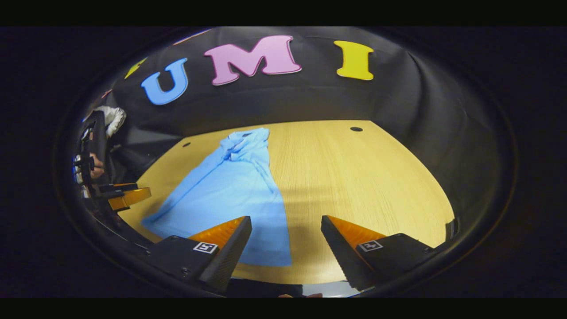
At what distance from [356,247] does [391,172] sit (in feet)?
1.092

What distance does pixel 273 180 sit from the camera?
327 millimetres

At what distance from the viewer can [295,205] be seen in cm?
26.3

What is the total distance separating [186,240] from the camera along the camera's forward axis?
63 millimetres

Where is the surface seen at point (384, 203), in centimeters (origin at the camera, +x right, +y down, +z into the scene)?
(21.7, 8.1, 21.4)

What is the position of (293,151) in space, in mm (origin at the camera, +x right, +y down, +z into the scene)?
(29, -68, 425)

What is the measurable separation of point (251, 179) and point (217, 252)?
27.7cm

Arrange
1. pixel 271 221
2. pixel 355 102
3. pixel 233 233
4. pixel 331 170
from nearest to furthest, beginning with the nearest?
pixel 233 233 → pixel 271 221 → pixel 331 170 → pixel 355 102

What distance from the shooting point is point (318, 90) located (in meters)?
0.479

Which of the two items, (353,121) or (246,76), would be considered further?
(353,121)

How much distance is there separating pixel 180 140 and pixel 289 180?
0.873 m

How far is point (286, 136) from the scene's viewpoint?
515 millimetres

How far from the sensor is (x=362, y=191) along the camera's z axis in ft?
0.841

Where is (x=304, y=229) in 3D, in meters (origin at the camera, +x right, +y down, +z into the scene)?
(0.037, 0.118, 0.214)

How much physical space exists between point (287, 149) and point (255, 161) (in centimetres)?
11.4

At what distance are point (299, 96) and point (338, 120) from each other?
0.816 ft

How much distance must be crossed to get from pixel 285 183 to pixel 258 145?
227mm

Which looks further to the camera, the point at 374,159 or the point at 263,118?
the point at 263,118

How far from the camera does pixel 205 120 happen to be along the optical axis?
603 mm

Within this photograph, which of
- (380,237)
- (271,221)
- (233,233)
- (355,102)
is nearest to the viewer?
(380,237)

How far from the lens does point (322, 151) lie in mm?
402

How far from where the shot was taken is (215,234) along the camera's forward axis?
93 millimetres

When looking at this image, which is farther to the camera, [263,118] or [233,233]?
[263,118]
